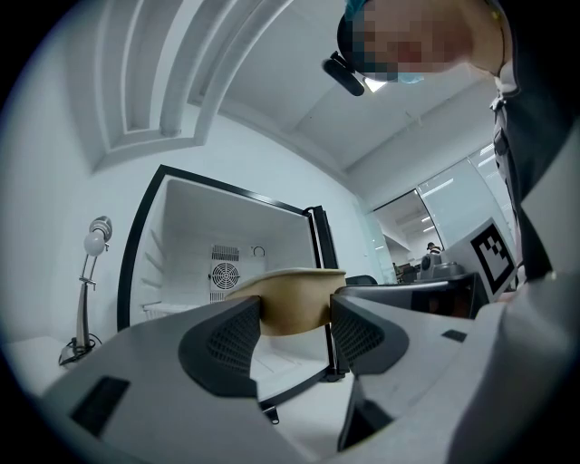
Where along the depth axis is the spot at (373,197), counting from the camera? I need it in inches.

89.6 inches

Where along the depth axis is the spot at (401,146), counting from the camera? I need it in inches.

72.4 inches

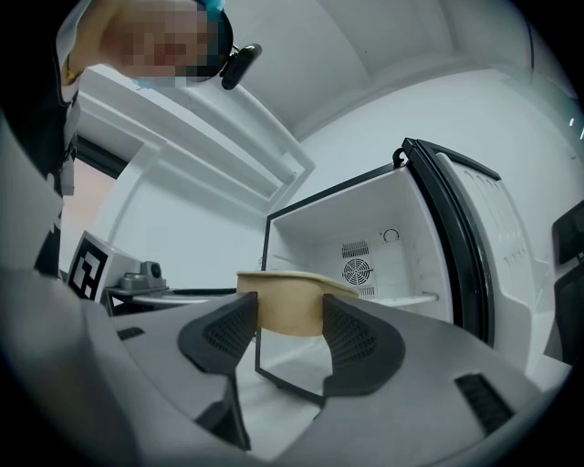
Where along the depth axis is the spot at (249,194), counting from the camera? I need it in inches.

43.3 inches

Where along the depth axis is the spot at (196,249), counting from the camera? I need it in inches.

27.2 inches

